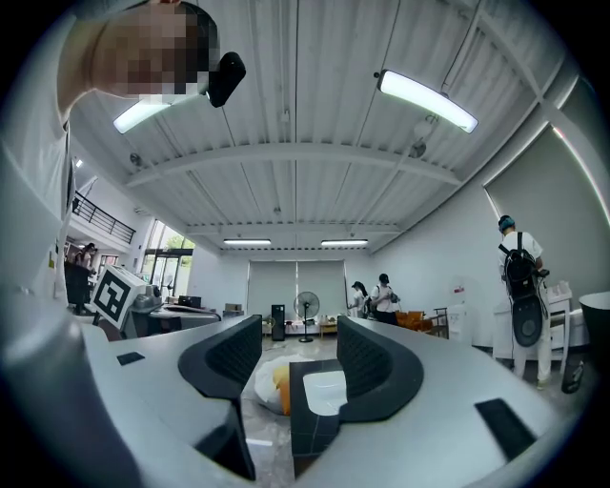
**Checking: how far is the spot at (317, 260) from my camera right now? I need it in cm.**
506.5cm

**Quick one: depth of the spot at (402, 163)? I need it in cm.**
149.0cm

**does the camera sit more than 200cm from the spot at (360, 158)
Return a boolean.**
false

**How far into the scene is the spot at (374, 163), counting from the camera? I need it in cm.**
151.4cm

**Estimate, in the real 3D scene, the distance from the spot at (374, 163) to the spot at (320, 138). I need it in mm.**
703mm

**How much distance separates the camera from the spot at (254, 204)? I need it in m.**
2.618m

